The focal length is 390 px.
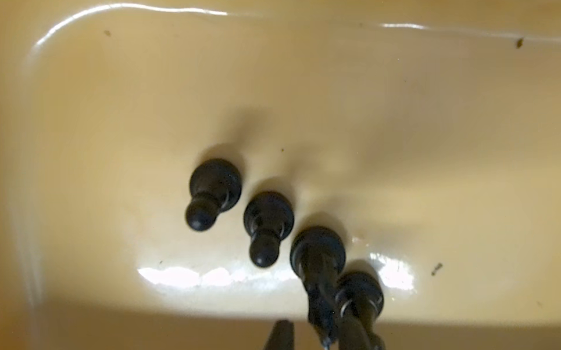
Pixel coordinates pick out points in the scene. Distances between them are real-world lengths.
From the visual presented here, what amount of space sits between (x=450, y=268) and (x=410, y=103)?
0.057 m

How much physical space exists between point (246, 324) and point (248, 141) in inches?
2.46

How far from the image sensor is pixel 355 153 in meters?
0.121

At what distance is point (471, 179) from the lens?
123 mm

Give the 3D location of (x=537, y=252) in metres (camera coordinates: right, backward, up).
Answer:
(0.089, -0.131, -0.024)

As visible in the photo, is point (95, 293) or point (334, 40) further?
point (95, 293)

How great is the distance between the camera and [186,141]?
0.123 meters

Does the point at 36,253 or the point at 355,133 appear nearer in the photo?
the point at 355,133

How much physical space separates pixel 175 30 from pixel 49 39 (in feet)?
0.121

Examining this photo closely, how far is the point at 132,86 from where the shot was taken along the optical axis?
0.388ft

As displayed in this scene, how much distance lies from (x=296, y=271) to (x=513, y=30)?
0.097 m

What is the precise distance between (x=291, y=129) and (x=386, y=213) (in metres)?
0.041

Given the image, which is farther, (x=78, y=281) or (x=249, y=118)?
(x=78, y=281)

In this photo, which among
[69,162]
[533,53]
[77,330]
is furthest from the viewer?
[77,330]

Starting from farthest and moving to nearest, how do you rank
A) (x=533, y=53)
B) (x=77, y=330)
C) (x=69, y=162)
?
(x=77, y=330)
(x=69, y=162)
(x=533, y=53)

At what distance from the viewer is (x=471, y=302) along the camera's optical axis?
5.49 inches

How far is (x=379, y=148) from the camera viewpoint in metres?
0.120

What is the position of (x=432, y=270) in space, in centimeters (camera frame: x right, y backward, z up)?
(5.3, -13.6, -3.0)

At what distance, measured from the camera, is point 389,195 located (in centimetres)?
12.6

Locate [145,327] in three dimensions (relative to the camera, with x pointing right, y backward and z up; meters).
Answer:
(-0.045, -0.148, -0.048)

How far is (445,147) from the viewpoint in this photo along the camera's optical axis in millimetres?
119

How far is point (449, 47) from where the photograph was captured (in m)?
0.108
